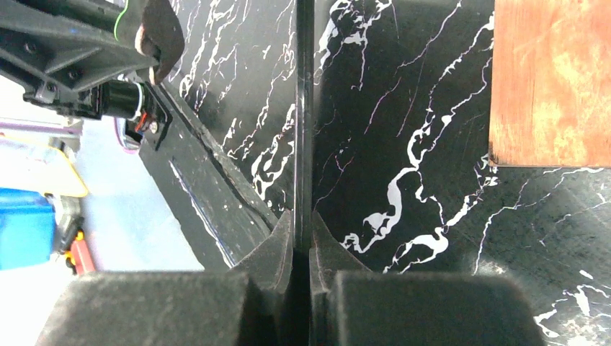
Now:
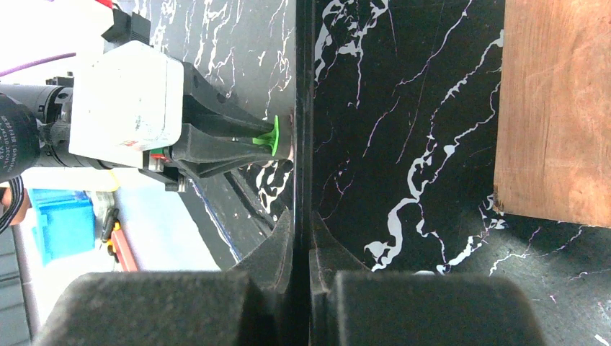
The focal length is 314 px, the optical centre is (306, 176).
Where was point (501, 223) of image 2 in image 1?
[494, 179]
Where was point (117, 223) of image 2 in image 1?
[80, 233]
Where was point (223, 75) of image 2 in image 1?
[223, 70]
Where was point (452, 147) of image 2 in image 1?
[449, 117]
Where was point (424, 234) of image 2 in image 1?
[422, 200]
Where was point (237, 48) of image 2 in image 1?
[241, 44]
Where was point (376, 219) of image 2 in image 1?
[376, 191]
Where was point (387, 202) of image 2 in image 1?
[387, 174]
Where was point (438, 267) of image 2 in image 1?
[436, 229]
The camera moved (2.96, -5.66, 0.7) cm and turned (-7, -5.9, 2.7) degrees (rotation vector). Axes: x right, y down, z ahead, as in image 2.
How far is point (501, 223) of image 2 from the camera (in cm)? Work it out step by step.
Same point in image 1: (494, 179)
Lens distortion: small
With the camera's turn undone = (494, 179) rotated by (7, 5.9, -2.7) degrees = (542, 129)
Disparity in y = 129 - 223 = -94 px
Pixels from centre = 129 - 176 = -47 px
Depth = (focal length * move down - pixels from centre * move ahead) / disparity = (314 * (-5.66) - (-47) * 0.7) / (-94) = (-1777.24 - (-32.9)) / (-94) = -1744.34 / (-94) = 18.6 cm
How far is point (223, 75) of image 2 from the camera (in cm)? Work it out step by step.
Same point in image 1: (223, 70)
Lens distortion: small
With the camera's turn undone = (223, 70) rotated by (7, 5.9, -2.7) degrees = (248, 32)
Disparity in y = 32 - 75 = -43 px
Pixels from centre = 32 - 176 = -144 px
Depth = (focal length * move down - pixels from centre * move ahead) / disparity = (314 * (-5.66) - (-144) * 0.7) / (-43) = (-1777.24 - (-100.8)) / (-43) = -1676.44 / (-43) = 39.0 cm
